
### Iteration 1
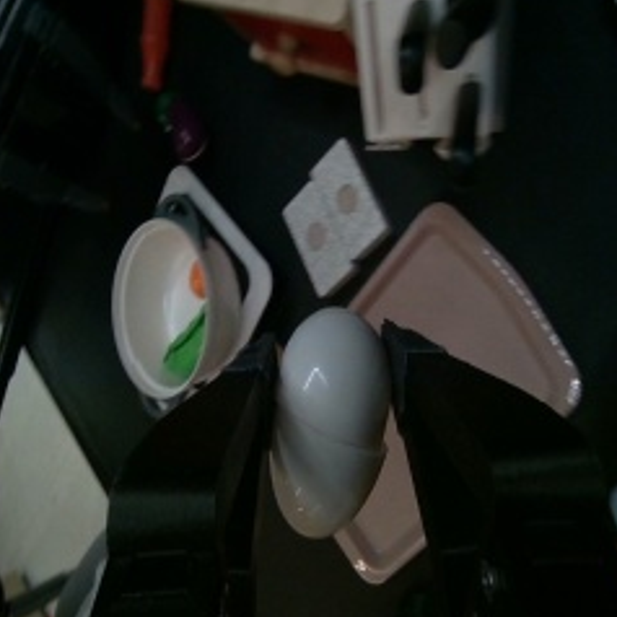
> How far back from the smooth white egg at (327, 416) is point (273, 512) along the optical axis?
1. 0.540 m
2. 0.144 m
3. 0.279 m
3.
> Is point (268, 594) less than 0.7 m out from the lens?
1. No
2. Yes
2.
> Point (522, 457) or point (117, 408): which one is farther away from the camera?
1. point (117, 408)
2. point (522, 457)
1.

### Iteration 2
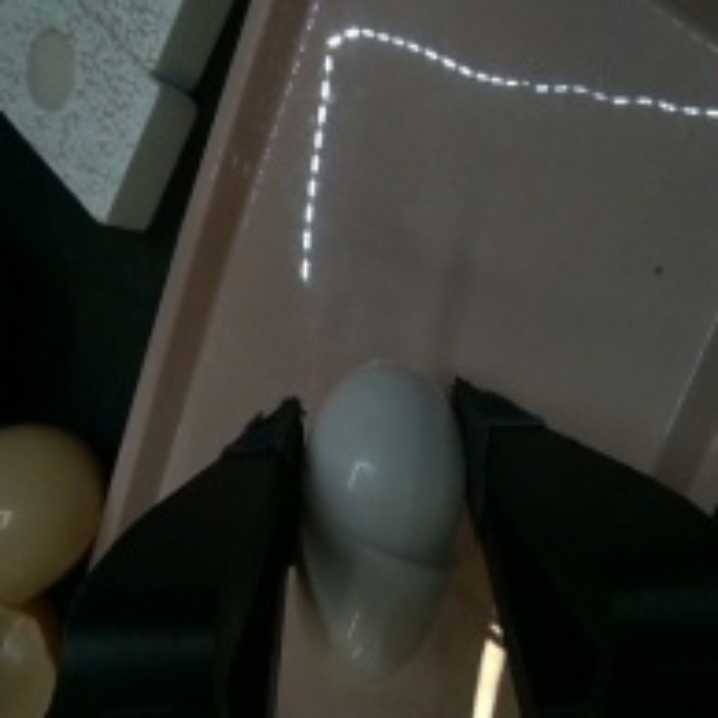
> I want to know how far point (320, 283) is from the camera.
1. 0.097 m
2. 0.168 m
2.
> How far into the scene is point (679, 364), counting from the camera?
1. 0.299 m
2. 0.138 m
2.
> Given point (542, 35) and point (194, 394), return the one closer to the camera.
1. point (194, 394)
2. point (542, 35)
2.
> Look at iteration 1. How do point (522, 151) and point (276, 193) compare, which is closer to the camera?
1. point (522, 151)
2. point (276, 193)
1.
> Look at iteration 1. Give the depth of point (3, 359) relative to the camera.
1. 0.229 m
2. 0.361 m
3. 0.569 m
3.

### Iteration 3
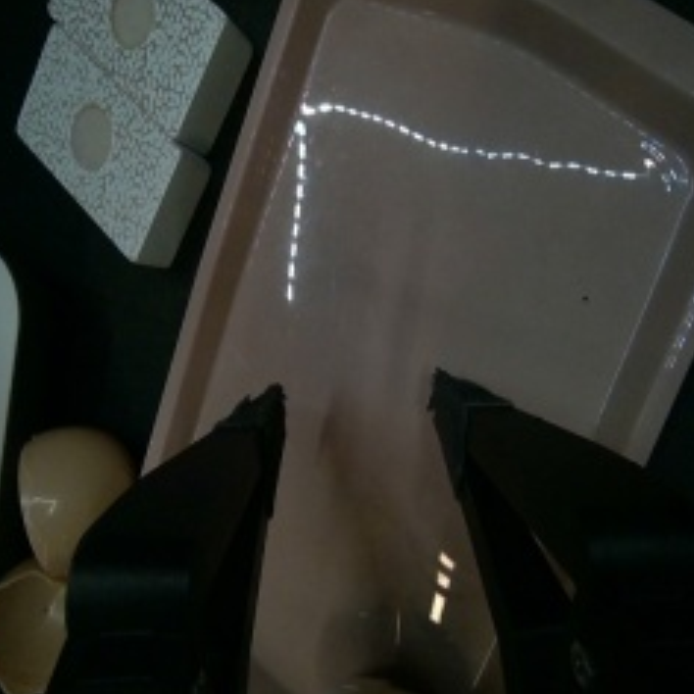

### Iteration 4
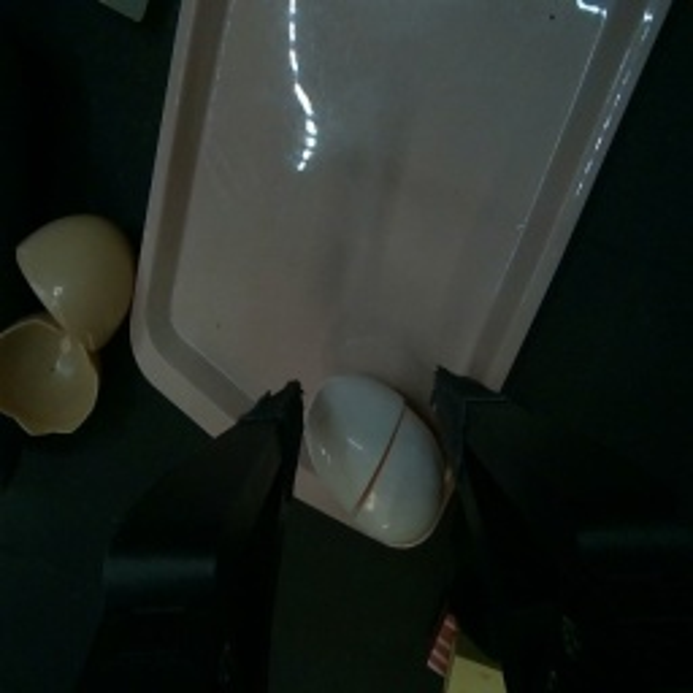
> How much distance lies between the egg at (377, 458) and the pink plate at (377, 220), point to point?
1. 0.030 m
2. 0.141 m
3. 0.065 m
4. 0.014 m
3.
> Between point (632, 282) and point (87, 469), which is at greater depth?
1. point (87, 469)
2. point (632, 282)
1.

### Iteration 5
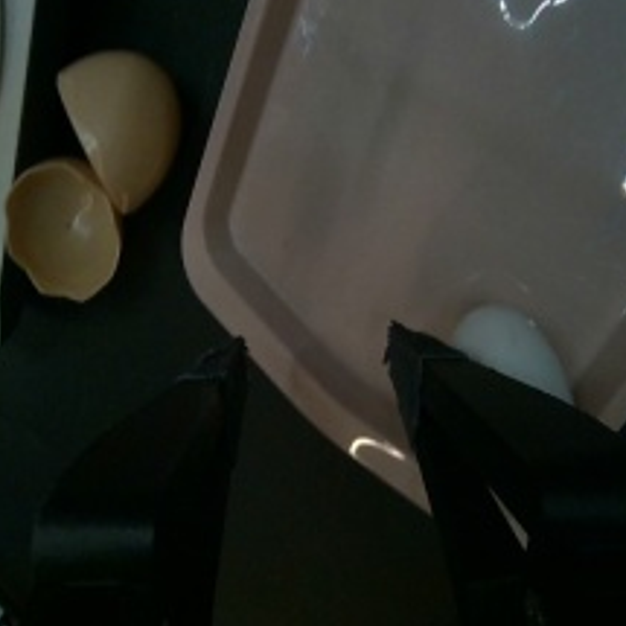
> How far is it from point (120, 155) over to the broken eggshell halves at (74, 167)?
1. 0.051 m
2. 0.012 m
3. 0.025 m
3.
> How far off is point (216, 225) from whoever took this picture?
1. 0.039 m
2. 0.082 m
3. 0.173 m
3.
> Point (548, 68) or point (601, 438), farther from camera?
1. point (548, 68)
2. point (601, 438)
1.
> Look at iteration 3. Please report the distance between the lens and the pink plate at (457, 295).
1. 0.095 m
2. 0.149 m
2.
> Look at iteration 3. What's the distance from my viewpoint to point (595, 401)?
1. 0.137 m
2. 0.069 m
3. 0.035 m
1.
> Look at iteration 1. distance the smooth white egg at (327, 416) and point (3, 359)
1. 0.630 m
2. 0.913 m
1.
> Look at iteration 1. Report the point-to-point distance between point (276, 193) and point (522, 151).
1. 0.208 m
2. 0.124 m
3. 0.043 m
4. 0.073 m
1.
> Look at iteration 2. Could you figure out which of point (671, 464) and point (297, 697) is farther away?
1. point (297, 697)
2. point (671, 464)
1.
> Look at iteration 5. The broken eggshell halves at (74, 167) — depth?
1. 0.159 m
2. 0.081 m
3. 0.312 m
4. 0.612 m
1.
